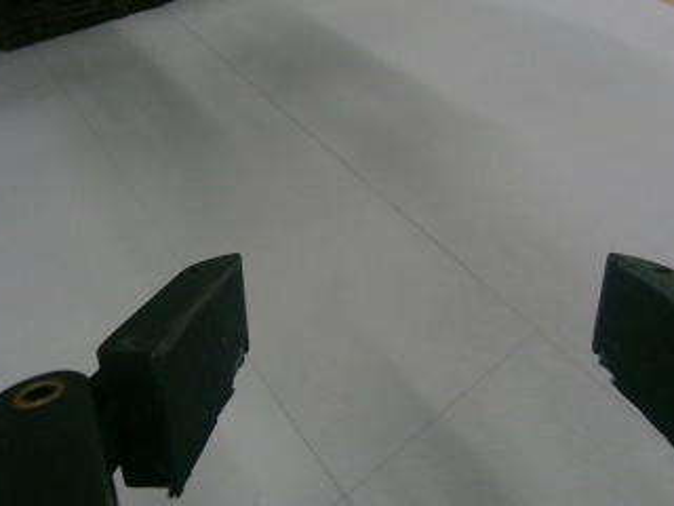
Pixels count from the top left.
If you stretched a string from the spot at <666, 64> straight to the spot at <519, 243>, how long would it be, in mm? 195 mm
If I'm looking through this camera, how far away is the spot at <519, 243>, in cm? 19.9 cm
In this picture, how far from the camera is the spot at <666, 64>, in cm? 27.7 cm
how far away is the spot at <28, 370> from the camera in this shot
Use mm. 179 mm
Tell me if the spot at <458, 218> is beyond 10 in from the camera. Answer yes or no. No
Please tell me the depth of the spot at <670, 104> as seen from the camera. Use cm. 25.1 cm
